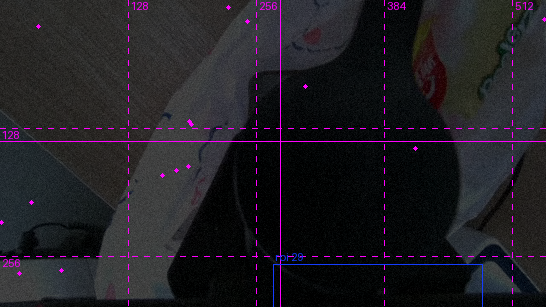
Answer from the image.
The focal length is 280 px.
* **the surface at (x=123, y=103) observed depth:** 22.2 cm
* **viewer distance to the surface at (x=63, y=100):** 21.2 cm
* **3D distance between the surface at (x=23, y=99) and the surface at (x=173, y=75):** 11.0 cm
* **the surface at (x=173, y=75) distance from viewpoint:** 23.0 cm
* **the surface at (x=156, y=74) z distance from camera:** 22.8 cm
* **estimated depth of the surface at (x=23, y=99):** 20.7 cm
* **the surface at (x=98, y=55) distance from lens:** 21.7 cm
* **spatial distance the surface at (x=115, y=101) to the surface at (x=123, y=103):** 0.6 cm
